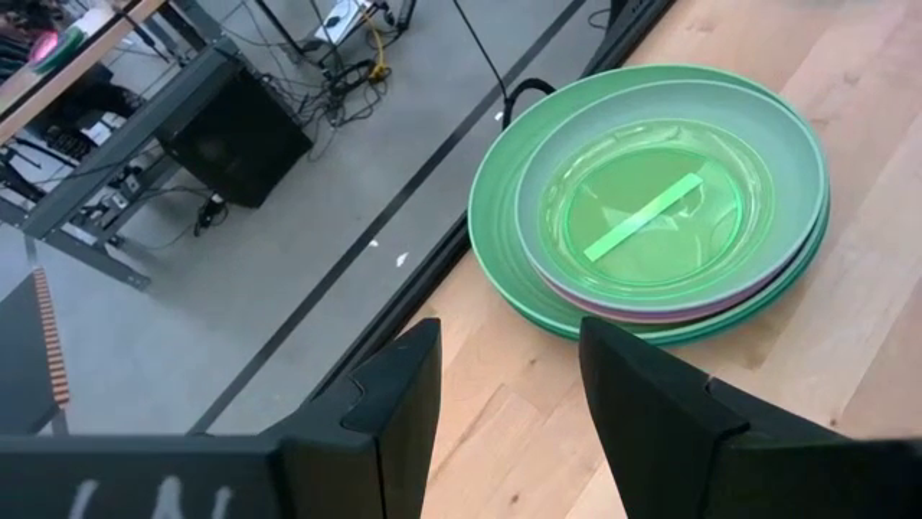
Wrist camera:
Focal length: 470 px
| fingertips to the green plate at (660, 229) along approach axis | 8.7 inches |
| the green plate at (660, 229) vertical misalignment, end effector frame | down by 1.4 inches |
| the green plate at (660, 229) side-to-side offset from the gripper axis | right by 5.0 inches |
